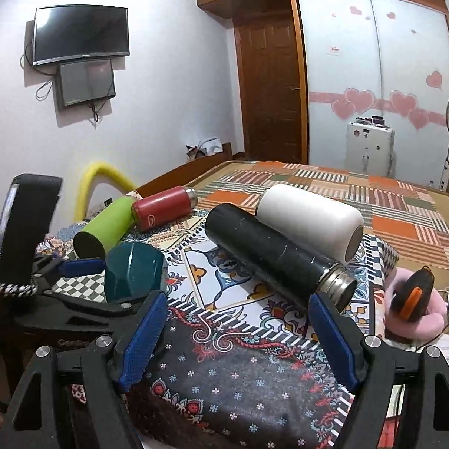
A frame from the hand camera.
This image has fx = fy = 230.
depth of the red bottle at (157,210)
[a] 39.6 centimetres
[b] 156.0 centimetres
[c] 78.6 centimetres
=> [a] 39.6 centimetres
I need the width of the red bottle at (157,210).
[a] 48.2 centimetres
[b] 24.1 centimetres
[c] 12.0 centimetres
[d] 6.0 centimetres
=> [d] 6.0 centimetres
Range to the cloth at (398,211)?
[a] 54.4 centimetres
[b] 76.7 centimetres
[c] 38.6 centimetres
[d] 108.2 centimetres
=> [b] 76.7 centimetres
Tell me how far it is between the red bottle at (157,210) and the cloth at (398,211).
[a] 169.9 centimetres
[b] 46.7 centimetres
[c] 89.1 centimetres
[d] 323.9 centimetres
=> [c] 89.1 centimetres
